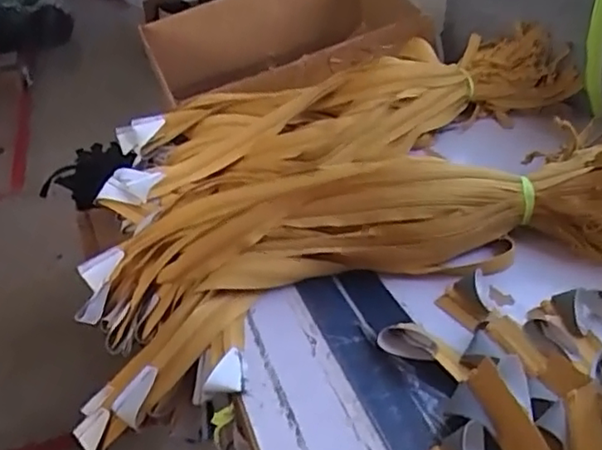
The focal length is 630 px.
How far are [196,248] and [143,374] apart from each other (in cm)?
15.5

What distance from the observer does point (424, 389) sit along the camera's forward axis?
0.51 metres

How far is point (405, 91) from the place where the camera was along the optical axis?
883 mm

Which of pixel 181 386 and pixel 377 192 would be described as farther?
pixel 377 192

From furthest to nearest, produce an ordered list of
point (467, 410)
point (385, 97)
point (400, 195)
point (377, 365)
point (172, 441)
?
point (172, 441)
point (385, 97)
point (400, 195)
point (377, 365)
point (467, 410)

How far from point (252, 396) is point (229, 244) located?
177mm

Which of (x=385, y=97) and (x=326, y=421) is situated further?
(x=385, y=97)

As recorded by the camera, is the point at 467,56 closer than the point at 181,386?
No

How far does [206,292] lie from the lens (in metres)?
0.61

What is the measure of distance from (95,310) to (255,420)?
274mm

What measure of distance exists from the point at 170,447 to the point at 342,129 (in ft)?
2.92

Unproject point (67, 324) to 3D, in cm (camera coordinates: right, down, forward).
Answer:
(-70.1, 29.8, 189.9)

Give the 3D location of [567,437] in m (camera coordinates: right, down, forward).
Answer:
(0.175, 0.140, 0.417)

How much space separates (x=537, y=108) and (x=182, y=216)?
1.923ft

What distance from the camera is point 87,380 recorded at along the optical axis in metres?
1.81

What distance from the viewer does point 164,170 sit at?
0.82m

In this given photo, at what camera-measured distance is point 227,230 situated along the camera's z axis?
0.67 m

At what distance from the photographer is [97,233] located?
1470mm

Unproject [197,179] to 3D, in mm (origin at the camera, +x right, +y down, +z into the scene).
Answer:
(-133, -59, 809)

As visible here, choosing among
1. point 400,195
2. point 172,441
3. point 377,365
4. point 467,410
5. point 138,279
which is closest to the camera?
point 467,410

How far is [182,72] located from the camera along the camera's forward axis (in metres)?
1.60

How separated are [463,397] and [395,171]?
0.818ft

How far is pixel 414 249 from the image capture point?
2.054 ft
